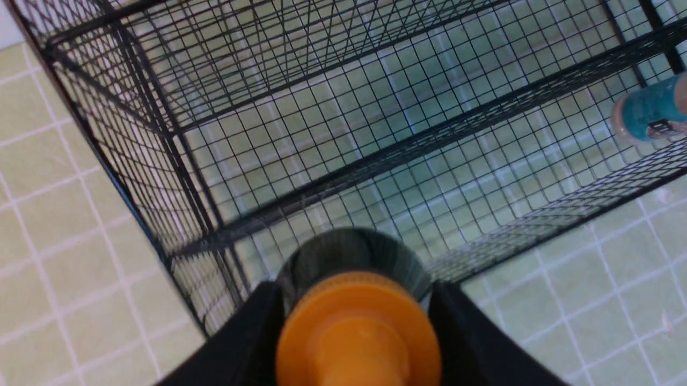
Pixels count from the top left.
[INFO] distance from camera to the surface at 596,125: 15.1 in
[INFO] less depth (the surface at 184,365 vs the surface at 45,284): the surface at 184,365
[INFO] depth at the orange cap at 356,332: 3.4 in
